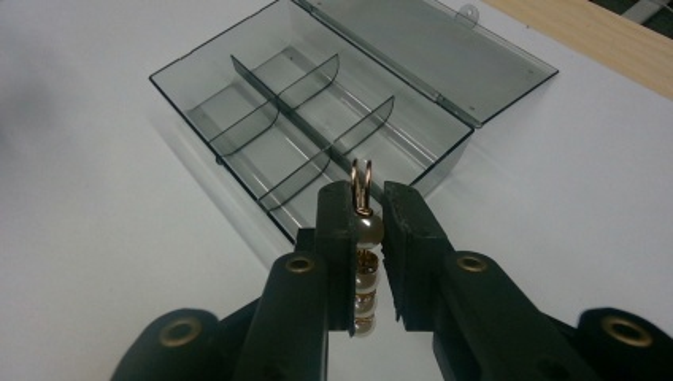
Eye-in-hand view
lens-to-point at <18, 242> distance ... 9.2 inches
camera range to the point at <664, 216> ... 8.3 inches
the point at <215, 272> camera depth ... 8.4 inches
